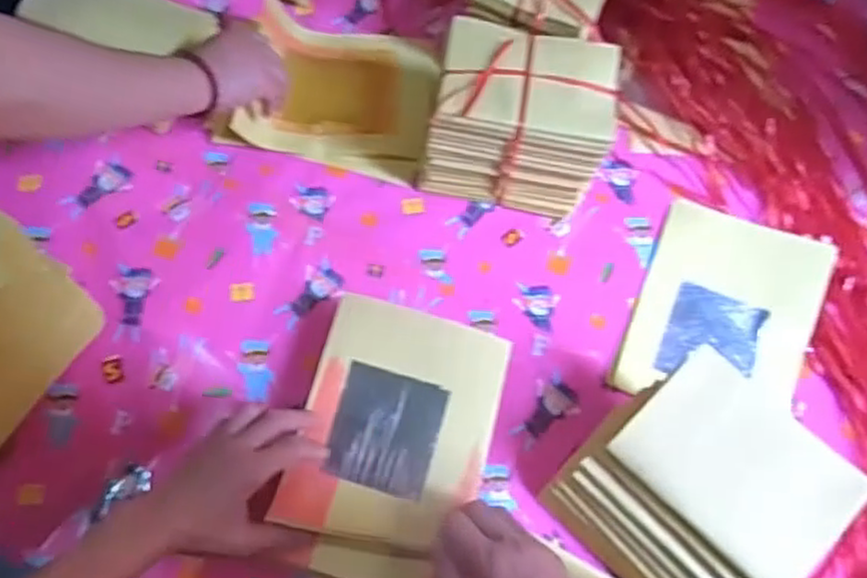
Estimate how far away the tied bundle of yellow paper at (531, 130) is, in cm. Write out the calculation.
Endpoints: (435, 102), (614, 138)
Actual size ≈ 18.0 cm
Size in pixels = √((614 − 435)² + (138 − 102)²) = 183 px
Focal length ≈ 730 px
Depth = focal length × actual size / size in pixels = 730 × 18.0 / 183 = 71.8 cm
